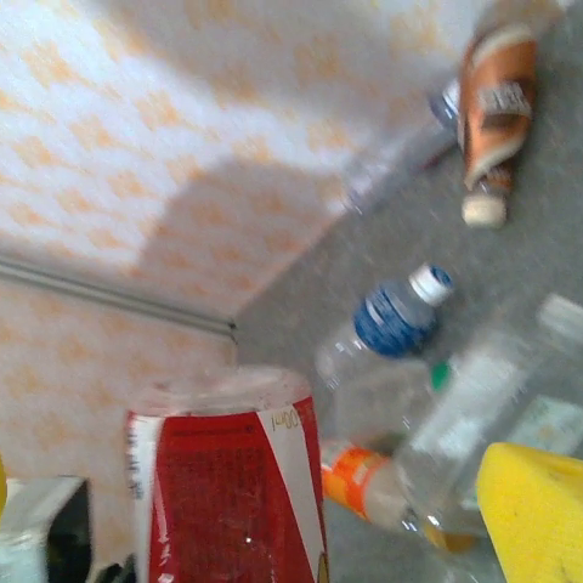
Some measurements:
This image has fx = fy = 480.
Input: Estimate how much forward motion is left before the fingertips draw even with the white cap near 432,284.
Output: 30.5 cm in the pointing direction.
Input: teleop check: sideways distance from claw to the white cap near 432,284?
Output: Should be 16.9 cm right.
